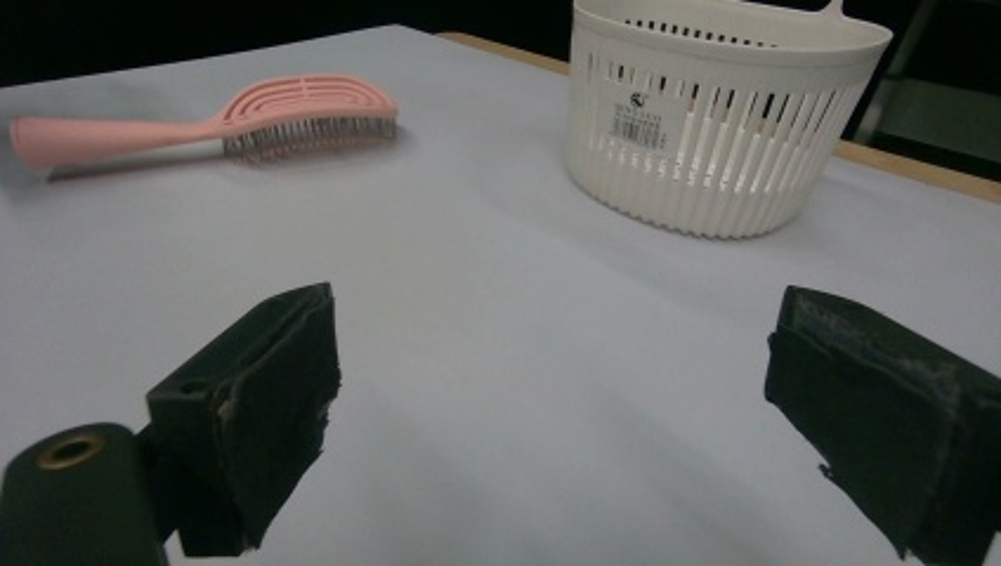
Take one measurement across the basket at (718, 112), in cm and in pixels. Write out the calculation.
Actual size ≈ 14.4 cm
Opposite edges: (567, 119), (848, 119)
Size in pixels = 848 - 567 = 281 px
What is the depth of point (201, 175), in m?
0.33
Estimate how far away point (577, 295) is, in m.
0.24
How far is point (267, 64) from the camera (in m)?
0.52
